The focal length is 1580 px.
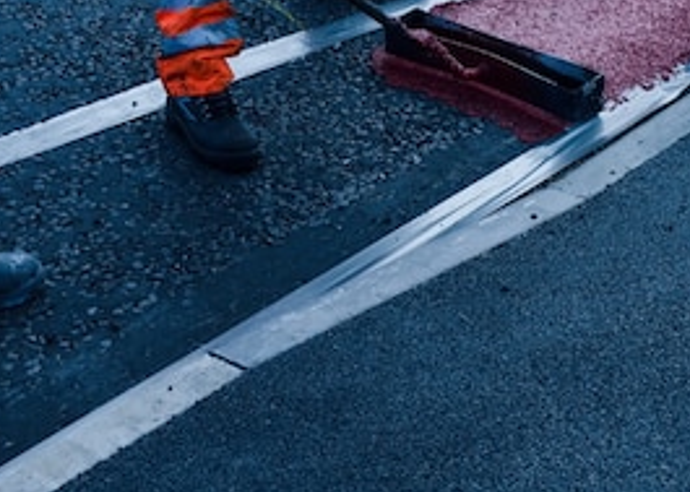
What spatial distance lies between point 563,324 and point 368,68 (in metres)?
1.33

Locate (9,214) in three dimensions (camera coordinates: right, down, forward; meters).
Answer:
(-0.84, -0.08, 3.94)

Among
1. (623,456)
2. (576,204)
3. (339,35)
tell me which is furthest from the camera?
(339,35)

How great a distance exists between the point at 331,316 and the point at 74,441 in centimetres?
70

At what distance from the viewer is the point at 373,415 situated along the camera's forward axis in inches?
131

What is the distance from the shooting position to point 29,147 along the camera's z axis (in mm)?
4208

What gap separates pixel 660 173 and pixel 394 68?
0.86m

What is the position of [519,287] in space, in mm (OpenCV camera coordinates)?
(413, 98, 3745)

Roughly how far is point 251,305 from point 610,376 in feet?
2.75

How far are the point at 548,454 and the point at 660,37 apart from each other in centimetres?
210

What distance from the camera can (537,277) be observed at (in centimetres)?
379

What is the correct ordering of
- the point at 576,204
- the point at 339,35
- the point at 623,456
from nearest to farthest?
the point at 623,456
the point at 576,204
the point at 339,35

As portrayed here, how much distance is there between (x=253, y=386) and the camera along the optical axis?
3380 mm

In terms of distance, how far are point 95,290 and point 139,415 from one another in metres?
0.51

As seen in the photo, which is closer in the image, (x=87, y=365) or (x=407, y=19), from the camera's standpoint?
(x=87, y=365)

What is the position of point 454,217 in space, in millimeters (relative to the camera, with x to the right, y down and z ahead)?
(277, -73, 4005)

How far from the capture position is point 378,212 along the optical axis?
13.2ft

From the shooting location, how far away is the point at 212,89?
4.13 metres

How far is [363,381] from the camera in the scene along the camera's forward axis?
3417 mm

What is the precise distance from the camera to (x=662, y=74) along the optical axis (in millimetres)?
4715

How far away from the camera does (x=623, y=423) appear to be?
10.8 feet

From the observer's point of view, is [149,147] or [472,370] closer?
[472,370]

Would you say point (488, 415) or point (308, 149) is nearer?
point (488, 415)
